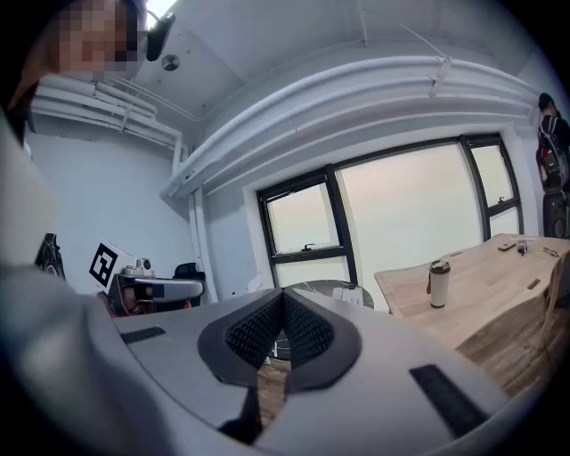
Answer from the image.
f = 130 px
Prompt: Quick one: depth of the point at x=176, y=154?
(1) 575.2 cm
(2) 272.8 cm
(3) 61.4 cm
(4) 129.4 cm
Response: (4) 129.4 cm

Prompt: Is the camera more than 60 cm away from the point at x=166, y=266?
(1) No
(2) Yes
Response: (2) Yes

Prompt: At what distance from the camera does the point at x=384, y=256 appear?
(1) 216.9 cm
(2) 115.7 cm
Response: (2) 115.7 cm

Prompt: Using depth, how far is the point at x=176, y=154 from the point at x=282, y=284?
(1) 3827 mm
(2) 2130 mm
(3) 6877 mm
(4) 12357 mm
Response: (2) 2130 mm

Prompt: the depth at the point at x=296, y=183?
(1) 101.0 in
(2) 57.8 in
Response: (2) 57.8 in

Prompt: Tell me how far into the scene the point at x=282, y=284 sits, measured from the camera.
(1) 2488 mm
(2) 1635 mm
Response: (2) 1635 mm

